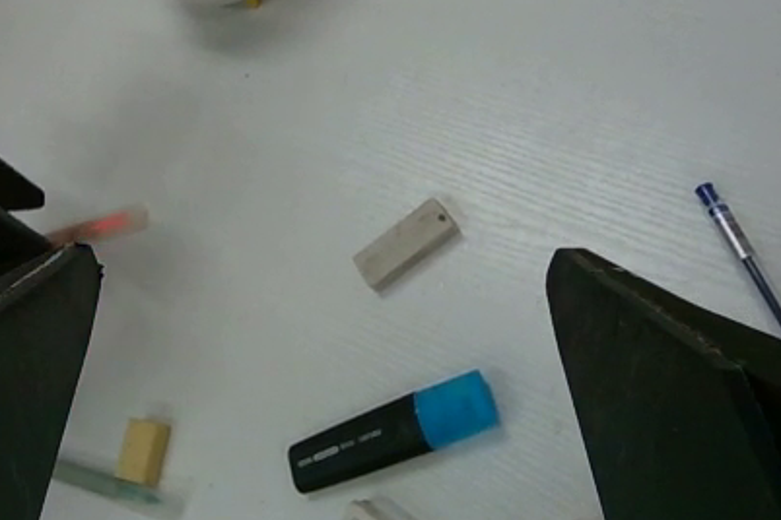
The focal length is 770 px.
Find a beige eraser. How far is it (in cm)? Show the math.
Pixel: (144, 441)
Endpoints: (136, 481), (151, 421)
Span in pixels = √((151 − 136)² + (481 − 421)²) = 62 px
Real span ≈ 3.2 cm
Distance = focal length × real span / span in pixels = 770 × 3.2 / 62 = 39.7 cm
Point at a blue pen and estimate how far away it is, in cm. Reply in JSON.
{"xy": [706, 193], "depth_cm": 33.2}
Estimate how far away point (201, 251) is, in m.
0.467
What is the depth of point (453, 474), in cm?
34.2
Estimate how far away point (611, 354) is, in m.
0.116
